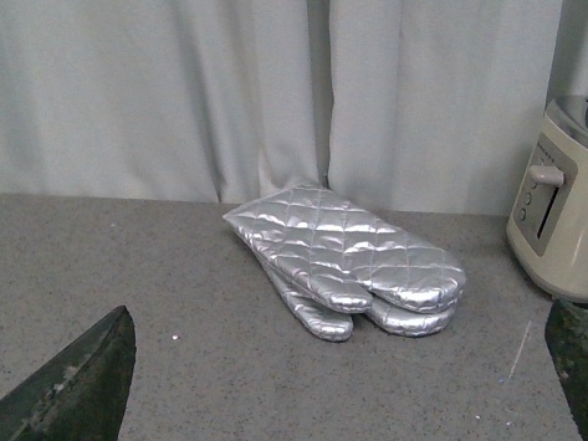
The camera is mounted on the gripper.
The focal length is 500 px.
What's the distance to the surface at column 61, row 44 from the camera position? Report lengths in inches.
23.7 in
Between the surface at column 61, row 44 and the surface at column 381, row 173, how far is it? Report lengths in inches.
17.2 in
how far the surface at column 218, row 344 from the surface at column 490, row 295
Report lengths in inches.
12.2 in
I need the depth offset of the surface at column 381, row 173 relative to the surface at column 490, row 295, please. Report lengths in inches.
4.4 in
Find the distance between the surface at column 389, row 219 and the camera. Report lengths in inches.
27.5 in
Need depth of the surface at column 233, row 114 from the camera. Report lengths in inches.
25.7 in
